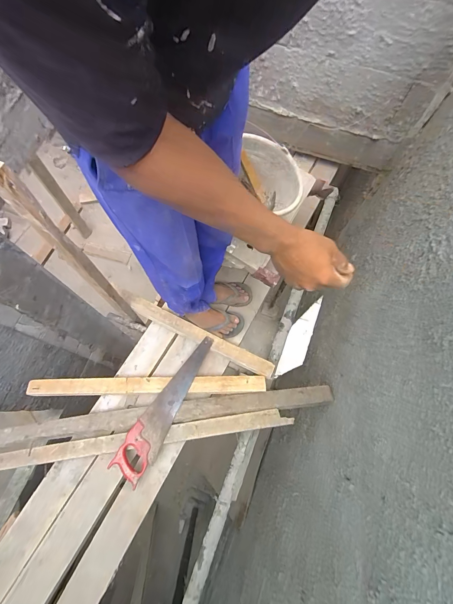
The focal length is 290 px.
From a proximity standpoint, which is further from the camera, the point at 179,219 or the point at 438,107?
the point at 438,107

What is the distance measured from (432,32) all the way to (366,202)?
2.447ft

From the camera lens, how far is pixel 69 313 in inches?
61.94

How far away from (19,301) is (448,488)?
1449 millimetres

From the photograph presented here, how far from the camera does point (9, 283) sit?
45.07 inches

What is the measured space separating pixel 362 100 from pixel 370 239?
0.518 metres

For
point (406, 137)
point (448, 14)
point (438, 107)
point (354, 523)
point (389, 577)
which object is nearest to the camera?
point (389, 577)

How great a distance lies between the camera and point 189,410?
3.263 feet

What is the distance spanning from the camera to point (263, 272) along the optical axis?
94.8 cm

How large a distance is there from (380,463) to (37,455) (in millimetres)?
1019

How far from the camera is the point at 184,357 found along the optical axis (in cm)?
109.7

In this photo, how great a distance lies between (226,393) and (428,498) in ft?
2.103

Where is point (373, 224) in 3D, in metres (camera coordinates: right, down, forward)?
(0.648, -0.343, 1.302)

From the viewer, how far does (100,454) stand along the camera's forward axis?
3.136 feet

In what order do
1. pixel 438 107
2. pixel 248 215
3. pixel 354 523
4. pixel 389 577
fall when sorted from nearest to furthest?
pixel 248 215 → pixel 389 577 → pixel 354 523 → pixel 438 107

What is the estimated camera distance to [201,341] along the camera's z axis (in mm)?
1102

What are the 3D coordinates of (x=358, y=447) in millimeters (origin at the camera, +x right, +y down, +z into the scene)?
(329, 364, 735)

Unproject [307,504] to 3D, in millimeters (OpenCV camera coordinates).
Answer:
(246, 614, 891)

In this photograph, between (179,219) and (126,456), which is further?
(126,456)

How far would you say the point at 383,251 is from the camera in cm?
105.6

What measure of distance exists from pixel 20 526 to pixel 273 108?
1750 mm

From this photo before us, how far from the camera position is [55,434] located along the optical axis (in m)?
0.969
